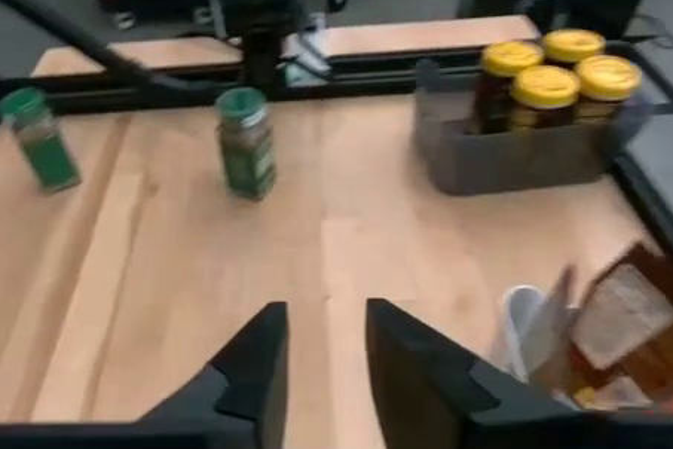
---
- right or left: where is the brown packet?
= right
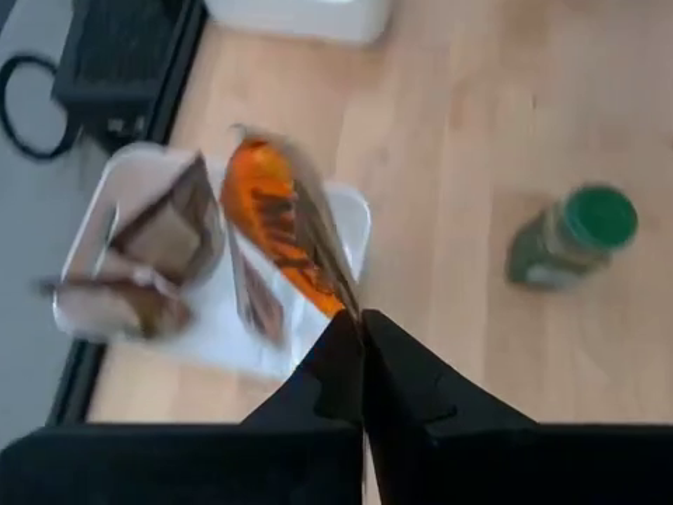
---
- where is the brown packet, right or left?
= left
